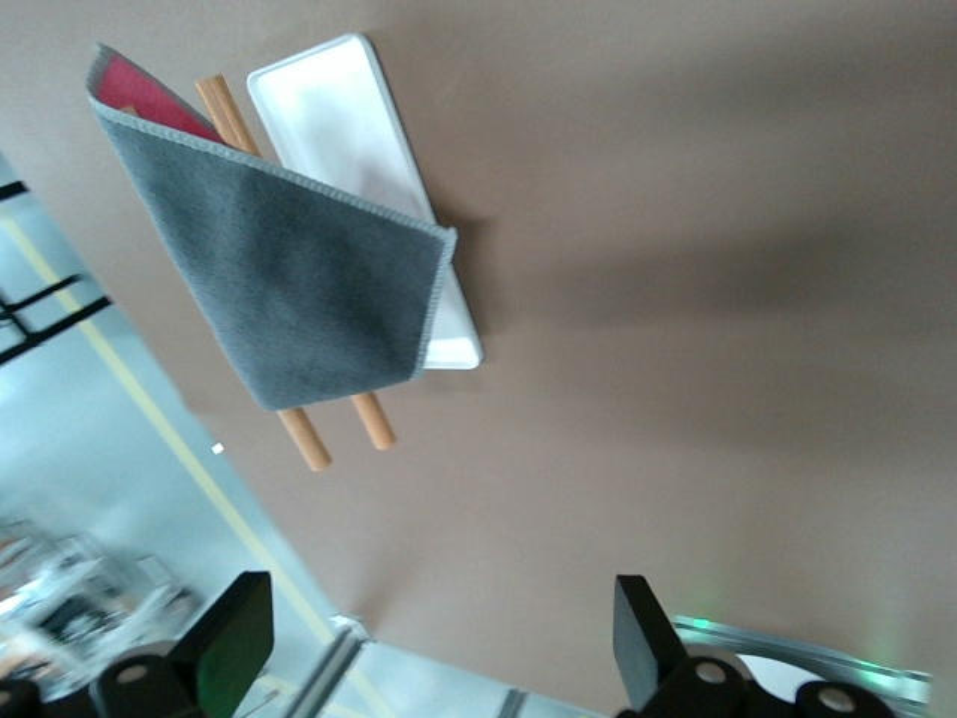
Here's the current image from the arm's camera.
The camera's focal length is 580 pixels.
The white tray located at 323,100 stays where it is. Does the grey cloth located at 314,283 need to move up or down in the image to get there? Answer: up
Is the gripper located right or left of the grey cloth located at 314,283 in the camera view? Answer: right
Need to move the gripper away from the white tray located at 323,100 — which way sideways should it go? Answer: right
